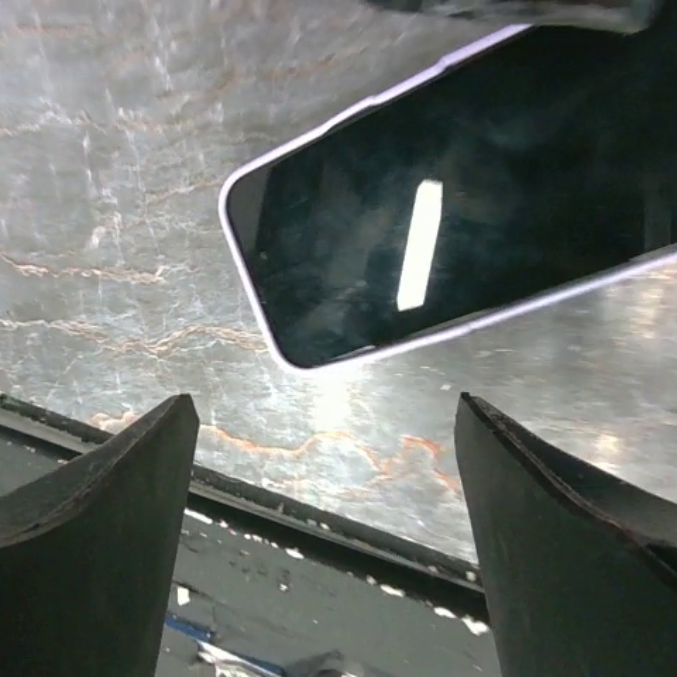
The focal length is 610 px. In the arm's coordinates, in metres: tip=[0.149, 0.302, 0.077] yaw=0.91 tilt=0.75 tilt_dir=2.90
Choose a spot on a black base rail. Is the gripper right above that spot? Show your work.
Black base rail: pixel (302, 522)
Going straight down, the gripper lands at: (395, 351)
Gap right in the image ~ -0.039 m
Gap up in the image ~ -0.075 m
Image right, in the arm's axes = (cos(yaw), sin(yaw)) = (cos(0.91), sin(0.91)) = (0.614, 0.790)
Image up, in the arm's axes = (-sin(yaw), cos(yaw)) = (-0.790, 0.614)
Move = gap right * image right + gap up * image up = -0.039 * (0.614, 0.790) + (-0.075) * (-0.790, 0.614) = (0.035, -0.077) m
Goal = tip + move = (0.149, 0.302) + (0.035, -0.077) = (0.184, 0.225) m
Distance to move = sqrt(0.035**2 + (-0.077)**2) = 0.085 m
Lined up (within 0.02 m)? 0.085 >= 0.02, so no
